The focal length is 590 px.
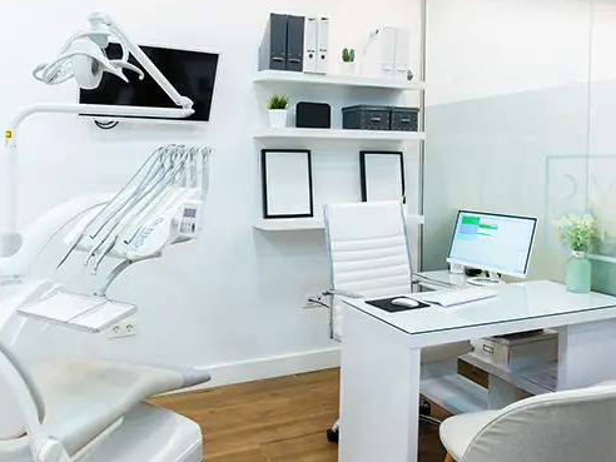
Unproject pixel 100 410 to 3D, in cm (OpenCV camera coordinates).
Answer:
(-72, 62, 201)

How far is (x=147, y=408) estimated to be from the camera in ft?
8.45

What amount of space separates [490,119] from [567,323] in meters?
1.58

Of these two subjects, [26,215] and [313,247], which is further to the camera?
[313,247]

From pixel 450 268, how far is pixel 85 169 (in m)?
2.17

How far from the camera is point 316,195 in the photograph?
148 inches

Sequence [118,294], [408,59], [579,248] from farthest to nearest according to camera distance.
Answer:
[408,59]
[118,294]
[579,248]

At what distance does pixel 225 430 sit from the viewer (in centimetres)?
297

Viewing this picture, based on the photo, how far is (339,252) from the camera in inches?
119

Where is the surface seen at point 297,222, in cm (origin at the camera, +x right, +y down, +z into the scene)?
(-7, -5, 354)

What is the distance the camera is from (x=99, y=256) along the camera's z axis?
2.23 metres

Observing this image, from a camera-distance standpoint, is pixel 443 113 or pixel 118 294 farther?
pixel 443 113

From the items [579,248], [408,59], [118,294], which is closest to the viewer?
[579,248]

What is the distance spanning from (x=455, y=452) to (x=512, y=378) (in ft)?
2.74

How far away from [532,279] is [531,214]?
0.35m

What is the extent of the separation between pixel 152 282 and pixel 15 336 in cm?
124

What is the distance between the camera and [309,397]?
341cm

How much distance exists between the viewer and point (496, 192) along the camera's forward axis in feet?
11.4

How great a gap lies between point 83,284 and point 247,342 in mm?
1053

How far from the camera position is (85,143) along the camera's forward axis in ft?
10.3

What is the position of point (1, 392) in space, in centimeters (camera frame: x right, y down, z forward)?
(-83, 44, 157)

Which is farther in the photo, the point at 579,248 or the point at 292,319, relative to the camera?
the point at 292,319

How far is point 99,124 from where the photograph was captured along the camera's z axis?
124 inches
